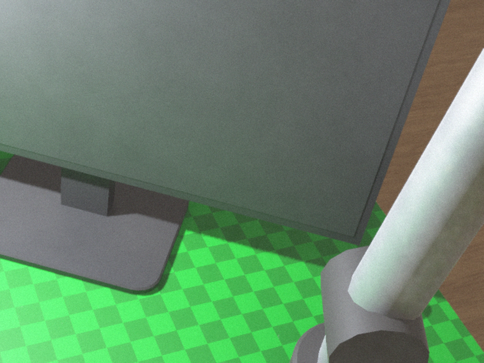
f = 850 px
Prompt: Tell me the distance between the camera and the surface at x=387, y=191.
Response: 80.3 inches

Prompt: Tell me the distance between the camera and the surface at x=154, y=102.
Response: 32.8 inches

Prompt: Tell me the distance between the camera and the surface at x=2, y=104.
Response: 34.5 inches

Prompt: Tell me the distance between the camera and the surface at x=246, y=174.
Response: 34.2 inches

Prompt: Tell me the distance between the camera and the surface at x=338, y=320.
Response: 29.5 inches

